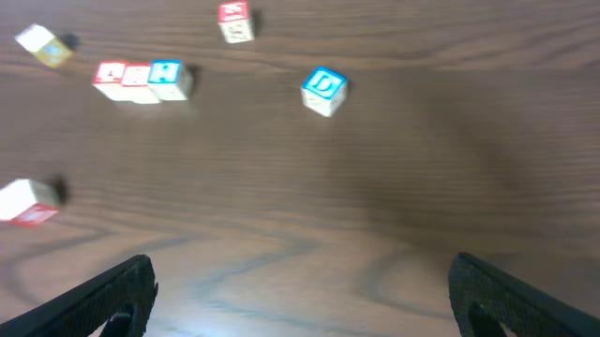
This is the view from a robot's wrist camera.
**How far ahead, along the approach direction, is the plain cube seen at (111, 68) from the gripper fingers? (in centimetres) A rough figure will do.**
25 cm

**Measure how far the block seen at (325, 84) is from the gripper's fingertips. (in centimetres) A rough figure will do.**
22 cm

**How do I reposition the tool tip sideways and up or down so it's aimed at the plain cube seen at (111, 68)? (in centimetres) A rough figure will do.**
19 cm left; 3 cm up

